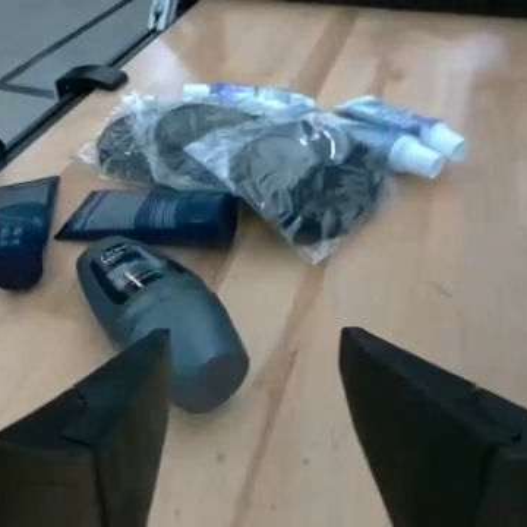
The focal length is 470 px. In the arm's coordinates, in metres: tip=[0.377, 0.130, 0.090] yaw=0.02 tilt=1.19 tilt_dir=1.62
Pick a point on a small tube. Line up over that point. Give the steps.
Small tube: pixel (163, 217)
Where the gripper would land: (255, 505)
Offset right in the image ≈ -0.038 m
Offset up in the image ≈ 0.134 m
Image right, in the arm's axes = (cos(yaw), sin(yaw)) = (cos(0.02), sin(0.02)) = (1.000, 0.020)
Image up, in the arm's axes = (-sin(yaw), cos(yaw)) = (-0.020, 1.000)
Move = offset right * image right + offset up * image up = -0.038 * (1.000, 0.020) + 0.134 * (-0.020, 1.000) = (-0.041, 0.133) m
New position = tip + move = (0.377, 0.130) + (-0.041, 0.133) = (0.336, 0.263) m
Distance to move = sqrt((-0.041)^2 + 0.133^2) = 0.139 m
Lined up to begin with (within 0.02 m)? 0.139 >= 0.02, so no
